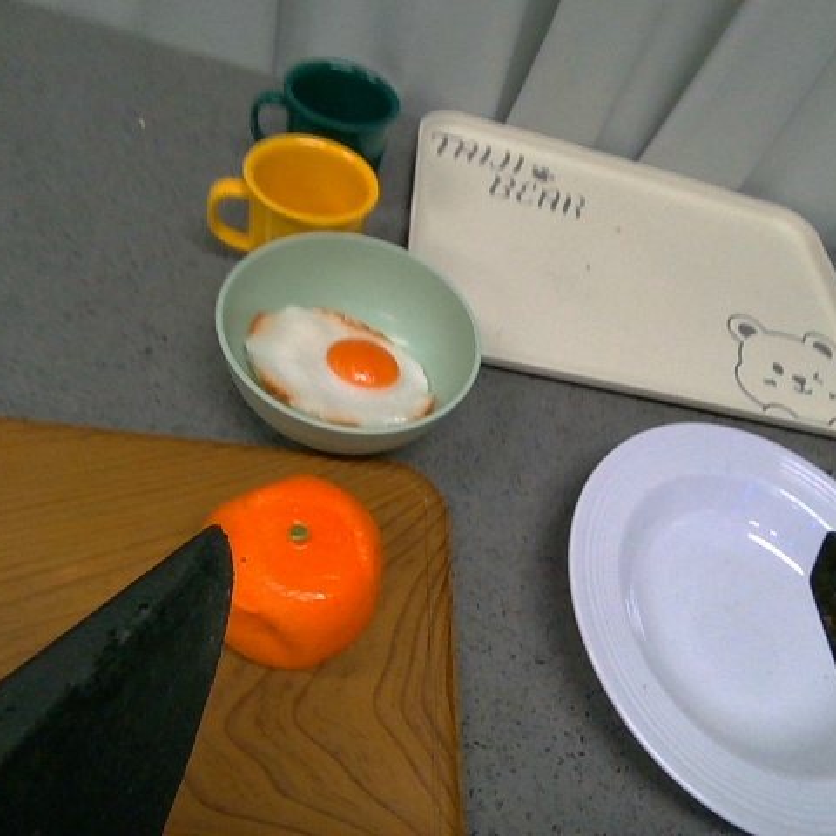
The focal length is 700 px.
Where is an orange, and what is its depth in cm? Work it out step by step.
Pixel: (303, 539)
Endpoints: (285, 480), (315, 663)
Size in the image = √((315 - 285)² + (663 - 480)²) = 185 px
Actual size ≈ 7.0 cm
Depth = focal length × actual size / size in the image = 700 × 7.0 / 185 = 26.5 cm
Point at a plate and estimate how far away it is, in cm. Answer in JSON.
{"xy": [702, 521], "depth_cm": 39.8}
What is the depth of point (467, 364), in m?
0.359
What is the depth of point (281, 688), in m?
0.278
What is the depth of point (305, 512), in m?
0.264
